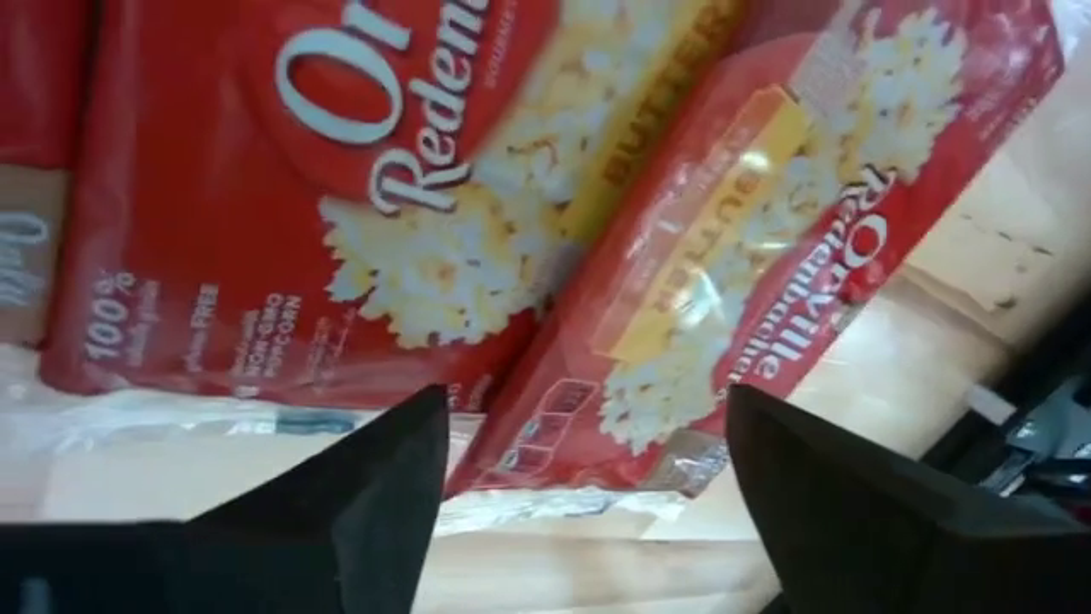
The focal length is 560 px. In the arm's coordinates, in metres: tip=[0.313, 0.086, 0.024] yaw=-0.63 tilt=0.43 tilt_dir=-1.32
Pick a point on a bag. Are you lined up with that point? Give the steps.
Bag: pixel (854, 111)
Spot straight below the gripper: (559, 341)
Gap right in the image ≈ 0.064 m
Gap up in the image ≈ 0.045 m
Image right, in the arm's axes = (cos(yaw), sin(yaw)) = (cos(-0.63), sin(-0.63)) = (0.808, -0.589)
Image up, in the arm's axes = (-sin(yaw), cos(yaw)) = (0.589, 0.808)
Move = gap right × image right + gap up × image up = 0.064 × (0.808, -0.589) + 0.045 × (0.589, 0.808) = (0.078, -0.001) m
New position = tip + move = (0.313, 0.086) + (0.078, -0.001) = (0.391, 0.085) m
Distance to move = √(0.078² + (-0.001)²) = 0.078 m
Lined up (within 0.02 m)? 0.078 ≥ 0.02, so no
